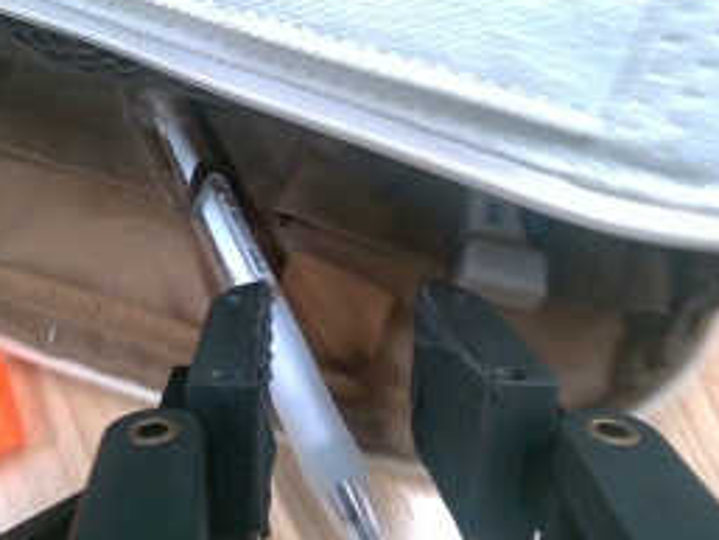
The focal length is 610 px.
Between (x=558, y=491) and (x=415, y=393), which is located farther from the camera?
(x=415, y=393)

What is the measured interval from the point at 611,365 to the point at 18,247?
0.143 m

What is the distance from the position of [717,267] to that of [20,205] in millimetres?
163

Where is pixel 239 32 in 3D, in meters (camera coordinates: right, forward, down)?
(-0.018, 0.088, -0.034)

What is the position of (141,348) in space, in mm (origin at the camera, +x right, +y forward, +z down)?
(-50, 134, 18)

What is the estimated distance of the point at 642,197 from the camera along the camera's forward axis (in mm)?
84

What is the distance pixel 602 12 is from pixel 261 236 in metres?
0.089

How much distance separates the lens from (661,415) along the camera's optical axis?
0.143 m

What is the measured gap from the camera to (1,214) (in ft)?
0.481

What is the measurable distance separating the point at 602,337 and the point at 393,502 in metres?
0.060

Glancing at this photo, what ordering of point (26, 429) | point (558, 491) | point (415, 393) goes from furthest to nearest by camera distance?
point (26, 429) > point (415, 393) > point (558, 491)

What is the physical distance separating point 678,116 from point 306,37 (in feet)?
0.160

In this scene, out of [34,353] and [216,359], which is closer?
[216,359]

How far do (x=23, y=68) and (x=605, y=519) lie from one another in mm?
175

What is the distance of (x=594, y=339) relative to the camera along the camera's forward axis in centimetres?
14.3

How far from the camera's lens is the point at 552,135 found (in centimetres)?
8.4

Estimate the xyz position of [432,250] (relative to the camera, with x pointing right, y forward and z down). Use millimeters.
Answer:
(17, 149, -5)

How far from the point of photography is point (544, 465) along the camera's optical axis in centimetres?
7.6

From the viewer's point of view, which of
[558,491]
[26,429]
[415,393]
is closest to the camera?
[558,491]

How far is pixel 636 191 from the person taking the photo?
0.276 feet

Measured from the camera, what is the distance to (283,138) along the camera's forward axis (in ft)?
0.521

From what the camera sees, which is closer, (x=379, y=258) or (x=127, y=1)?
(x=127, y=1)

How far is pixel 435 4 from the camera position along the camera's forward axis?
8.3cm
